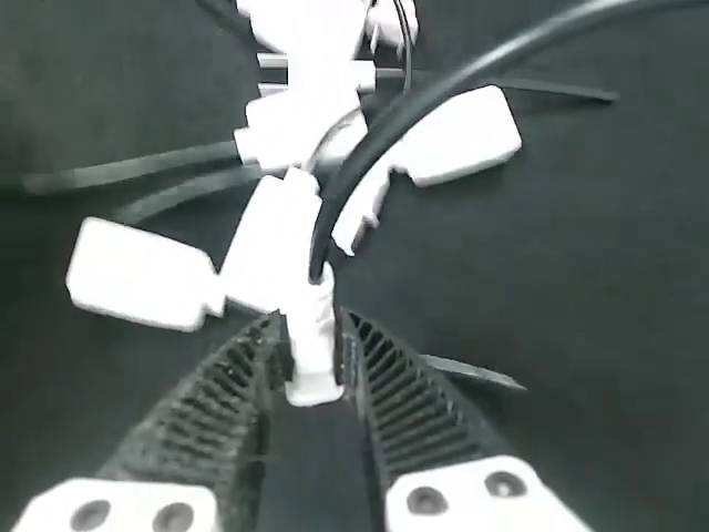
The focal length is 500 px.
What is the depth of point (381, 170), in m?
0.224
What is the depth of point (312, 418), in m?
0.216
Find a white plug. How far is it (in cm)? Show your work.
Pixel: (129, 274)
Endpoints: (71, 258), (223, 300)
Size in the image = sqrt((223 - 71)^2 + (300 - 258)^2) = 158 px
Actual size ≈ 6.0 cm
Depth = focal length * actual size / size in the image = 500 * 6.0 / 158 = 19.0 cm
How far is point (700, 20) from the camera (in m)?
0.271
